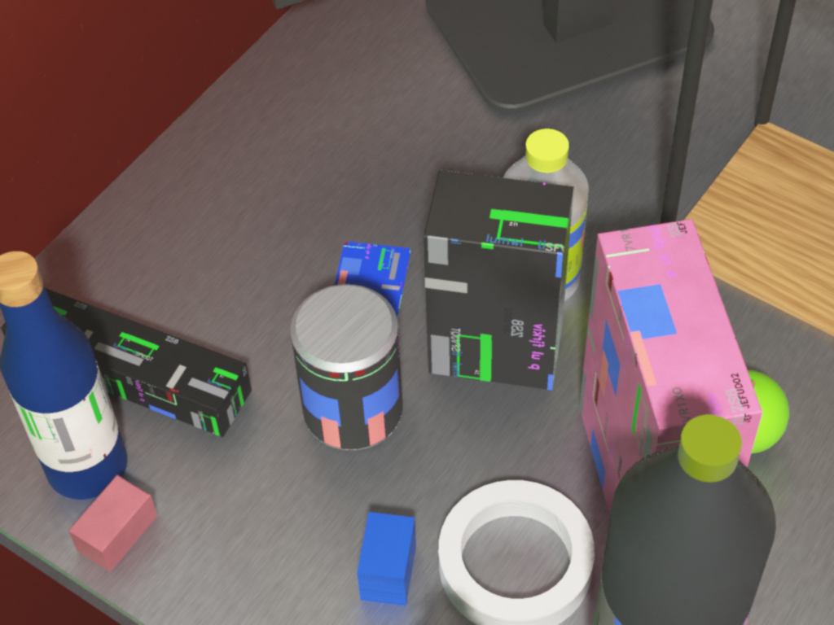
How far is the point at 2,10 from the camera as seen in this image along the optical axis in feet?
4.237

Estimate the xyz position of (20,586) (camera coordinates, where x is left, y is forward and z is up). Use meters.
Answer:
(0.440, 1.753, -0.304)

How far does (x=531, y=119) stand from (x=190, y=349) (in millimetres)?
371

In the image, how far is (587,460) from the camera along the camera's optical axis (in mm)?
1141

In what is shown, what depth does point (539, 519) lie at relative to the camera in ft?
3.646

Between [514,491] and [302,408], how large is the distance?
16.8 centimetres

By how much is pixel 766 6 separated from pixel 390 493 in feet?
1.948

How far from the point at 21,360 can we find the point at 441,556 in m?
0.308

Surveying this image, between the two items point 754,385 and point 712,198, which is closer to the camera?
point 754,385

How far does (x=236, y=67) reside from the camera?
4.541ft

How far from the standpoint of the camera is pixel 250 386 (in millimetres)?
1178

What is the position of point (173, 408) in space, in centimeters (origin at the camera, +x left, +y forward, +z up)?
(17.9, 115.8, -7.0)

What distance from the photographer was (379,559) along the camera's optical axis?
1.053 meters

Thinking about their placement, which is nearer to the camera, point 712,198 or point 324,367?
point 324,367

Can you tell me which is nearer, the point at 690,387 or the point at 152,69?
the point at 690,387

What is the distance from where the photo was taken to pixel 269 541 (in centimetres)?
110.9

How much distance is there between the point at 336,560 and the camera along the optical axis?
1.099 metres
